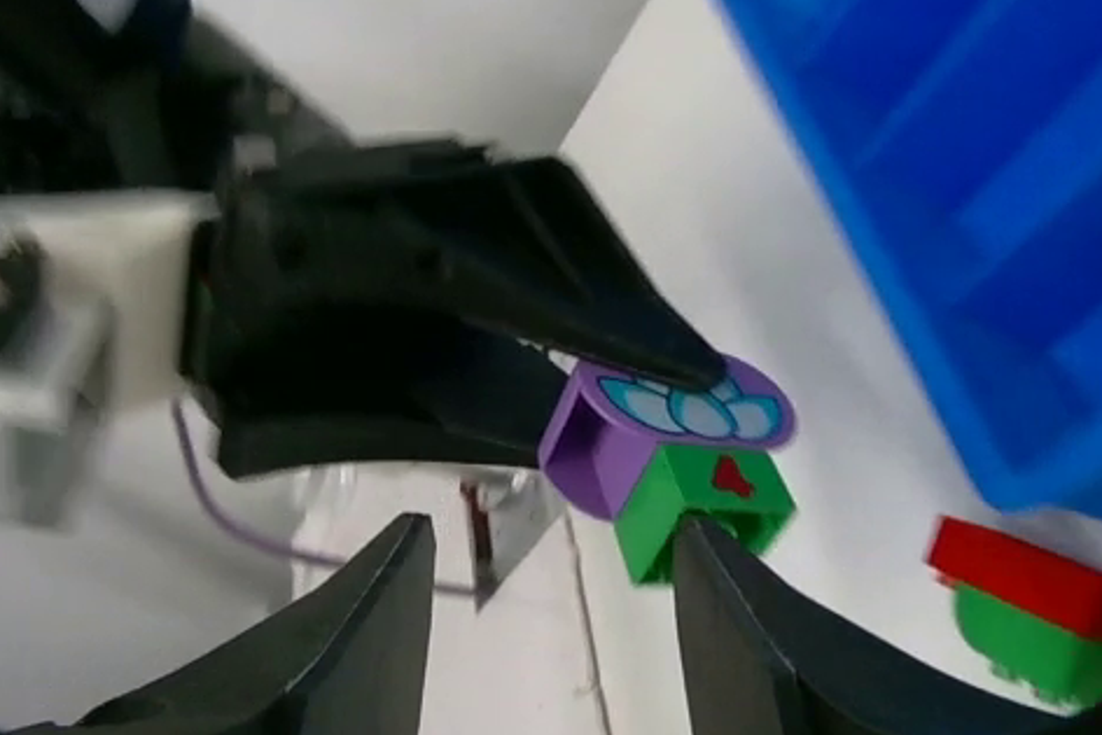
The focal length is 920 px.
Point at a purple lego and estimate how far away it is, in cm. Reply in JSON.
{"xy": [612, 418], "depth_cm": 21.7}
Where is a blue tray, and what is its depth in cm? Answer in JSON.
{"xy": [1023, 38], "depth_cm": 33.1}
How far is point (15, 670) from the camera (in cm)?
140.0
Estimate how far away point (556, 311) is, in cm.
22.5
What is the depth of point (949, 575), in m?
0.318
